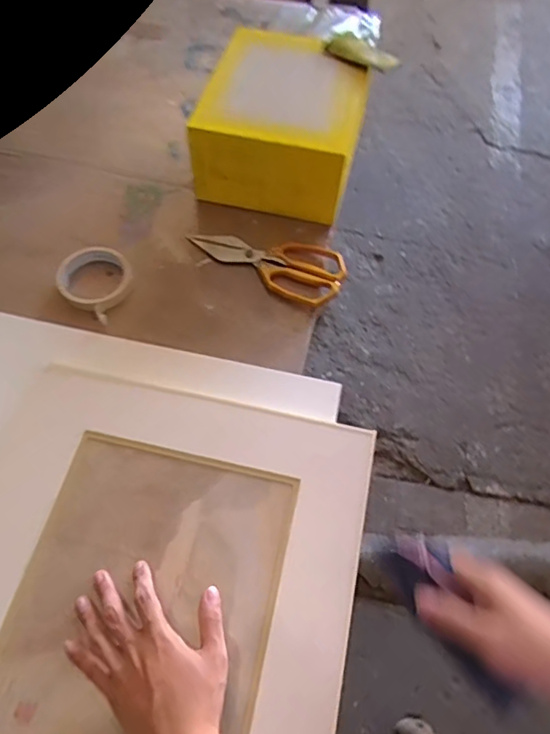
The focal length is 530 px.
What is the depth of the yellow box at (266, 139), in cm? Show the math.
Opposite edges: (294, 34), (258, 212)
Actual span across the view ≈ 27.0 cm
Span in the image = √((294 − 258)² + (212 − 34)²) = 182 px
Distance = focal length × actual span ÷ span in the image = 530 × 27.0 ÷ 182 = 78.6 cm
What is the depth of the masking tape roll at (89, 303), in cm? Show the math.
Opposite edges: (64, 258), (124, 298)
Actual span across the view ≈ 9.4 cm
Span in the image = √((124 − 64)² + (298 − 258)²) = 72 px
Distance = focal length × actual span ÷ span in the image = 530 × 9.4 ÷ 72 = 69.2 cm
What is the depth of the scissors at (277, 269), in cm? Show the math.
Opposite edges: (187, 238), (346, 278)
Actual span across the view ≈ 22.6 cm
Span in the image = √((346 − 187)² + (278 − 238)²) = 164 px
Distance = focal length × actual span ÷ span in the image = 530 × 22.6 ÷ 164 = 73.0 cm
